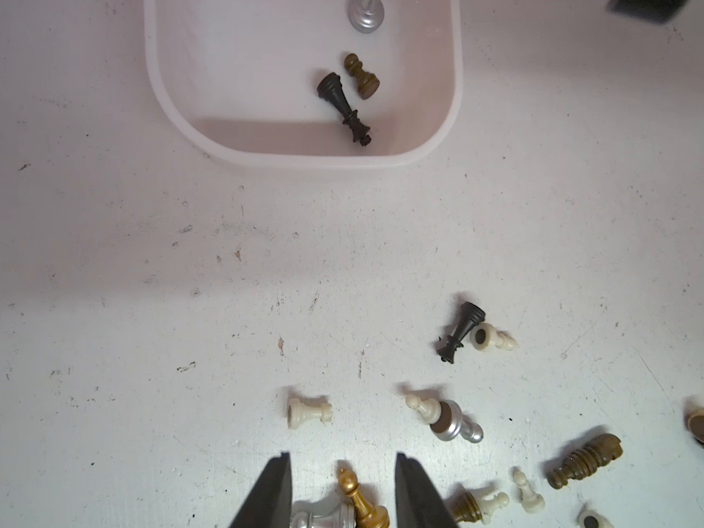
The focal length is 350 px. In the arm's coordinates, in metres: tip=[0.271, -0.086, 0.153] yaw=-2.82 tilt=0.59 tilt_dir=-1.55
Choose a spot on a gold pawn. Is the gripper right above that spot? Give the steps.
Gold pawn: at (368, 81)
Where the gripper would land: (298, 380)
Offset right in the picture ~ 0.044 m
Offset up in the picture ~ 0.190 m
Picture right, in the arm's axes = (cos(yaw), sin(yaw)) = (cos(-2.82), sin(-2.82)) = (-0.949, -0.316)
Picture up, in the arm's axes = (-sin(yaw), cos(yaw)) = (0.316, -0.949)
Move = offset right * picture right + offset up * picture up = 0.044 * (-0.949, -0.316) + 0.190 * (0.316, -0.949) = (0.018, -0.194) m
Goal = tip + move = (0.271, -0.086) + (0.018, -0.194) = (0.289, -0.280) m
Length of the move = sqrt(0.018**2 + (-0.194)**2) = 0.195 m
Lined up (within 0.02 m)? 0.195 >= 0.02, so no
